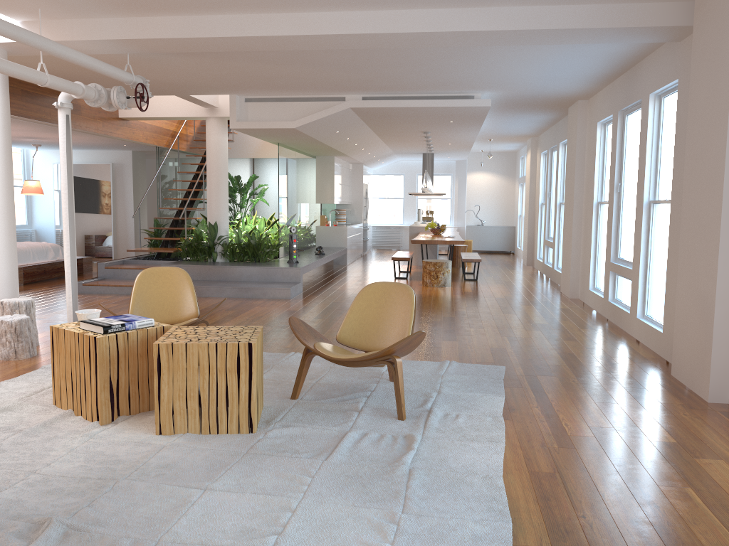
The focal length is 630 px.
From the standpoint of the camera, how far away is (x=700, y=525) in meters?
2.56

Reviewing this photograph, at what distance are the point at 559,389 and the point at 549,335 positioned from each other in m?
1.94

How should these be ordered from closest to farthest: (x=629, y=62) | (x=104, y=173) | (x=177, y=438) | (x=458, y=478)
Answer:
(x=458, y=478) → (x=177, y=438) → (x=629, y=62) → (x=104, y=173)

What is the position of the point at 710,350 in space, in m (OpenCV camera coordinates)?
(2.27, 0.51, 4.14)

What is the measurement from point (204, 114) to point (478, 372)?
659 cm

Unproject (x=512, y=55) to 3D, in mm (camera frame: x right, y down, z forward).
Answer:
(1405, -2076, 6006)

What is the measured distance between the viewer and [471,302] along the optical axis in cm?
835

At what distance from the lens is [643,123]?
20.0 ft

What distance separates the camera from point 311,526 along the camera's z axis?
2.50m

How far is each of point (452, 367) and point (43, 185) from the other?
11.7m

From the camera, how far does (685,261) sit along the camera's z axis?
4614 mm

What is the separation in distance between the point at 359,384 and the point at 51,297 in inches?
227

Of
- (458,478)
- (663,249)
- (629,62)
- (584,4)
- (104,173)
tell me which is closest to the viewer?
(458,478)

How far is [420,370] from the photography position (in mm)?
4896

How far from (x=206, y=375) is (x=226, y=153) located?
270 inches

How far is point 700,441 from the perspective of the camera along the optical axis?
3464 mm

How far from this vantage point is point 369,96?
8260 millimetres

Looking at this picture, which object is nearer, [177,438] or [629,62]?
[177,438]

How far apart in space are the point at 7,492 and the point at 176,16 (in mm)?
3897

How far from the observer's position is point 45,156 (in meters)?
13.4

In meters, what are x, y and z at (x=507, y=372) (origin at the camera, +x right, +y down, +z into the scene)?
(1.11, 0.77, 4.87)

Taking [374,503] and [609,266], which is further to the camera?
[609,266]

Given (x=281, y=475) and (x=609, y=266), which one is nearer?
(x=281, y=475)
